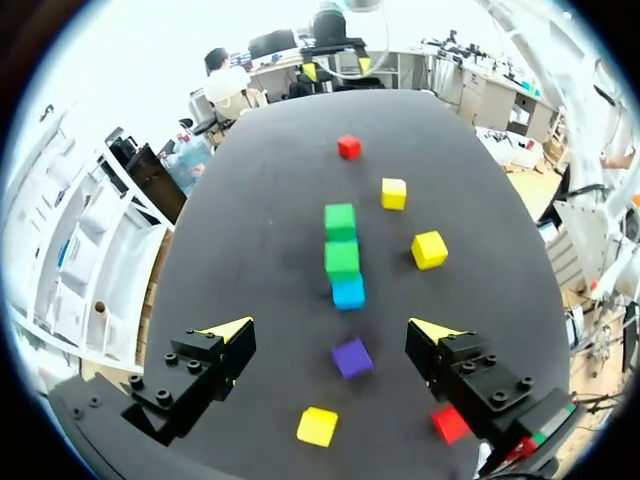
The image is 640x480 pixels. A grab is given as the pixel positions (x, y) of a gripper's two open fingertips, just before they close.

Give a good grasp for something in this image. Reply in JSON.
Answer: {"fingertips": [[374, 197], [410, 200]]}

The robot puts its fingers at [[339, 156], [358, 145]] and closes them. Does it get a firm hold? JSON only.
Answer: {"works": true}

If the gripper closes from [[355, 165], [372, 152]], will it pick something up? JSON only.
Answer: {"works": false, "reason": "misses"}

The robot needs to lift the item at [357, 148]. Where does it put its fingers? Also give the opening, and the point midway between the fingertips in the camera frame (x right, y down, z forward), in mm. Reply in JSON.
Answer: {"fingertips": [[335, 152], [362, 147]], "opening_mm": 53, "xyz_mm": [37, -178, 368]}

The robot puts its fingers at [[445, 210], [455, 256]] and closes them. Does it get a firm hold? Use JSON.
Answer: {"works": false, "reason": "misses"}

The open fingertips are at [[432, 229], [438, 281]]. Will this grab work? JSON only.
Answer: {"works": true}

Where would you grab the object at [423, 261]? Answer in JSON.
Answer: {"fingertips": [[397, 257], [449, 243]]}

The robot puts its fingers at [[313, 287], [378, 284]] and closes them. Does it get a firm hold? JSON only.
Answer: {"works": true}

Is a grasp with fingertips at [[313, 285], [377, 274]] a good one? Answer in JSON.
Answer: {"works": true}

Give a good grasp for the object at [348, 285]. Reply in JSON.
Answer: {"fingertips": [[320, 281], [371, 275]]}

